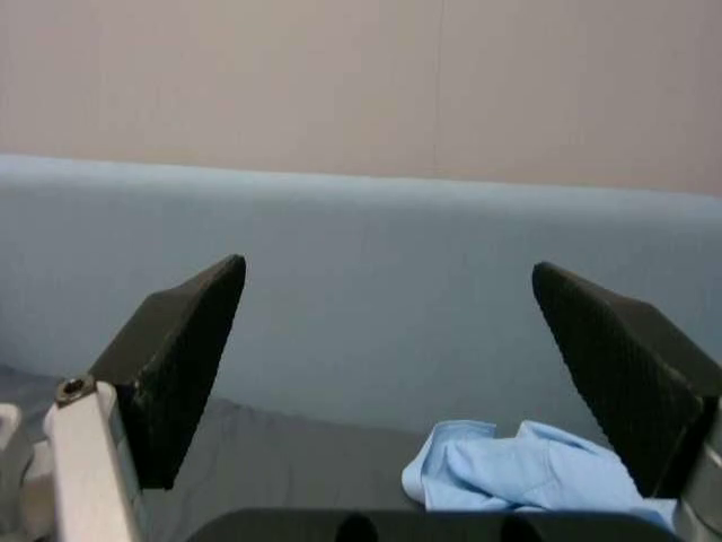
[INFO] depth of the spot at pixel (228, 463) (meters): 0.571
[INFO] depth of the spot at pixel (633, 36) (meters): 0.698
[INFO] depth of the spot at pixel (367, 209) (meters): 0.709
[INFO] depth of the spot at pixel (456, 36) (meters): 0.720
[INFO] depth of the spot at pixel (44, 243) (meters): 0.783
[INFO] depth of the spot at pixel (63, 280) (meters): 0.795
